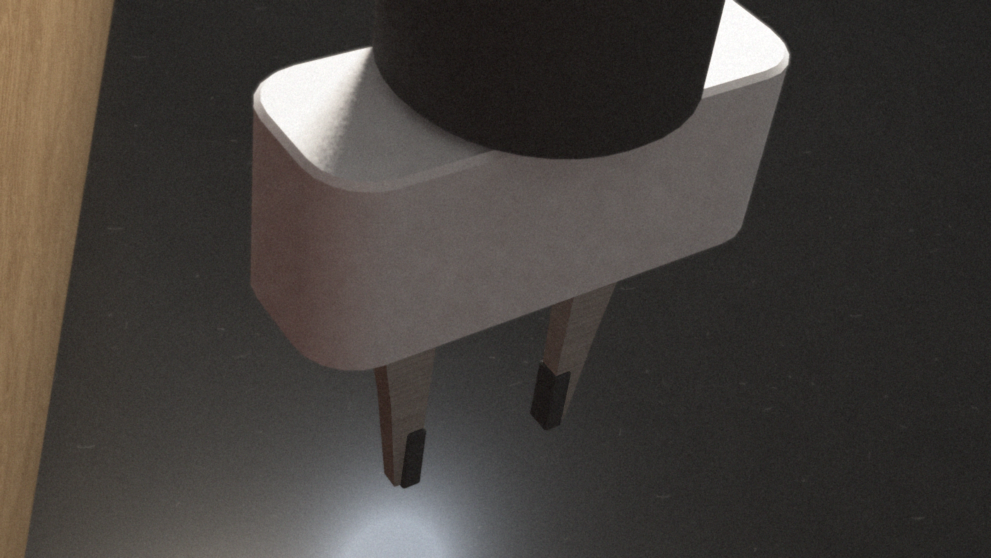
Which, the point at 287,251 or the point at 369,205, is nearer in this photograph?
the point at 369,205

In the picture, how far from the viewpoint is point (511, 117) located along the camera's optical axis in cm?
30.4

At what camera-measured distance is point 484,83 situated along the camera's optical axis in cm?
30.1

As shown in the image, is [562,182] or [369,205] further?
[562,182]

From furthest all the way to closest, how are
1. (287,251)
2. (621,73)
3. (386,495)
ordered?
1. (386,495)
2. (287,251)
3. (621,73)

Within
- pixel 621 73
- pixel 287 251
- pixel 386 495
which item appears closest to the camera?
pixel 621 73

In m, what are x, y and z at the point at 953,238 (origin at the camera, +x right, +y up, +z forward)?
(0.557, 0.049, 1.847)

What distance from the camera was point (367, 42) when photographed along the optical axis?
182.6 cm

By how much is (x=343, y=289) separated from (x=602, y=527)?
3.729ft

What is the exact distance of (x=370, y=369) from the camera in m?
1.483

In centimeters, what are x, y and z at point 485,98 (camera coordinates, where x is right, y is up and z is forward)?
(-0.2, 3.6, 30.3)

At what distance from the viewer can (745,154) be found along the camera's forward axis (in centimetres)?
36.3

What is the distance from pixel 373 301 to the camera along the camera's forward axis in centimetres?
32.0

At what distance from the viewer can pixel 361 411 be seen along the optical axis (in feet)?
4.743

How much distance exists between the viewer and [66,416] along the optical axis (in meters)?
1.360

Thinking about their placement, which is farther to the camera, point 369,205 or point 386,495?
point 386,495

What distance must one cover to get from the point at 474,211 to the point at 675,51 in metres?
0.054

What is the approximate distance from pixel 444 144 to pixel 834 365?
4.563 ft

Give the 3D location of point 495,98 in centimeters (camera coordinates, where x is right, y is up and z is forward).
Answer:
(0.0, 3.6, 30.2)

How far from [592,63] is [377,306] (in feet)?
0.229

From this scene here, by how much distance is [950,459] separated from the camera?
1.593 meters

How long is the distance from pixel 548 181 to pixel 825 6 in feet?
6.220

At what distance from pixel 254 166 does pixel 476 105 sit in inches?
2.10
